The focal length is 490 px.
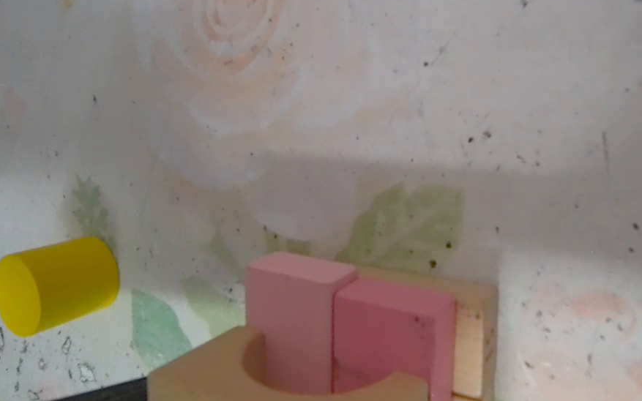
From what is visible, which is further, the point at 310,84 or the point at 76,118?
the point at 76,118

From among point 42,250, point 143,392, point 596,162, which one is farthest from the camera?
point 42,250

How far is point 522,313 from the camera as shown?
0.129 meters

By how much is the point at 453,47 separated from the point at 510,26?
0.65 inches

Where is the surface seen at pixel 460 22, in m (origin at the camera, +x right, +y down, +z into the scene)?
(0.038, -0.045, 0.128)

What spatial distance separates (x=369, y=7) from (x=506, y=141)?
2.18 inches

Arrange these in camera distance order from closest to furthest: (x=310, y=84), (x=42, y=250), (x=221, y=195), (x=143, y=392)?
1. (x=143, y=392)
2. (x=310, y=84)
3. (x=221, y=195)
4. (x=42, y=250)

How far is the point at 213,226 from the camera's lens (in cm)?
19.2

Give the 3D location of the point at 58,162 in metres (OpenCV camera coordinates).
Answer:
(-0.110, -0.016, 0.240)

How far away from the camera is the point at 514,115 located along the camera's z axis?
123 mm

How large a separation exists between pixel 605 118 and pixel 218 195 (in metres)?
0.133

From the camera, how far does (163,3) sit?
191 millimetres

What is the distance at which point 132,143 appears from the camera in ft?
0.693

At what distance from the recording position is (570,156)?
0.116 meters

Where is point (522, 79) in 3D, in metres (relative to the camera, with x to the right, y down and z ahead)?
(0.053, -0.030, 0.120)

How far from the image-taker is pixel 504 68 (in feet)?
0.402

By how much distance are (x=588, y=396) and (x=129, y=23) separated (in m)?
0.198

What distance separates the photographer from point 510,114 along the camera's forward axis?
0.406ft

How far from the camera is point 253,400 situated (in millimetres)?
111

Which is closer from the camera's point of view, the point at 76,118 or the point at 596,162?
the point at 596,162

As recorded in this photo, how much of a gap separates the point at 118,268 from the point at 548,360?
0.175 metres

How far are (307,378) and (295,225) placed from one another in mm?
50

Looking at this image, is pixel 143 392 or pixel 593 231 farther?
pixel 143 392
